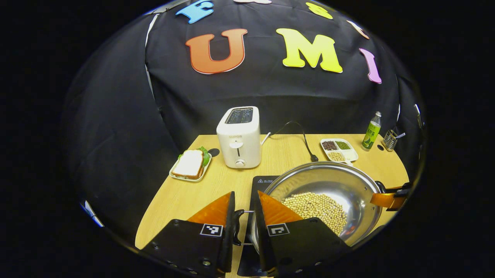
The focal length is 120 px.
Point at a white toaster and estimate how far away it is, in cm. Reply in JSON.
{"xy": [239, 137], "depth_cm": 31.9}
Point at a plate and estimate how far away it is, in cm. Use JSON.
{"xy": [192, 180], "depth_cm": 32.9}
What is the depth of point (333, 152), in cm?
39.2
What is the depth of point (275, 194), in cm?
18.2
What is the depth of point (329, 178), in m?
0.20
